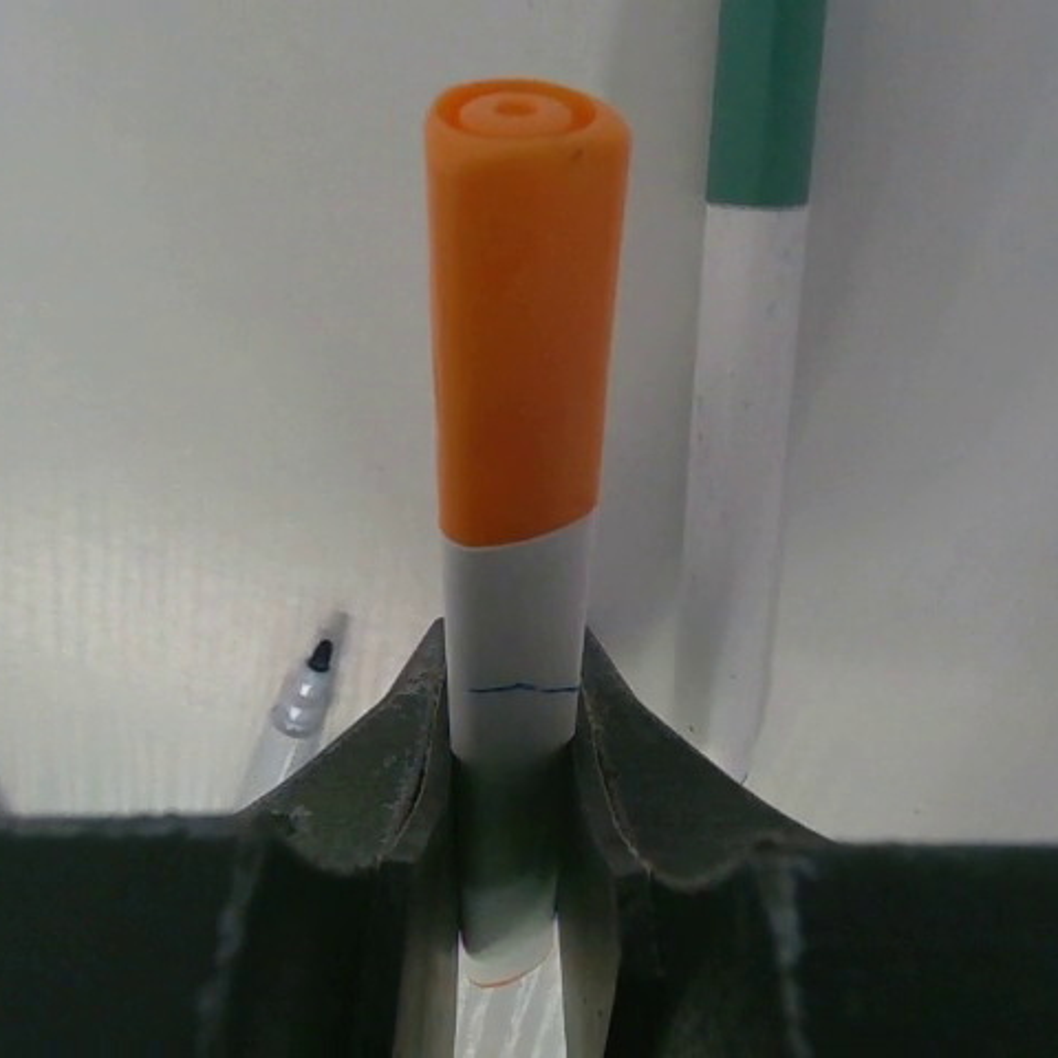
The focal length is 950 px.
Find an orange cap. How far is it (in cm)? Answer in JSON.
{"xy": [525, 142], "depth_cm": 5.5}
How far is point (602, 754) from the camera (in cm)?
9.2
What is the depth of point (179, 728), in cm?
16.9
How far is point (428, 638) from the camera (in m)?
0.134
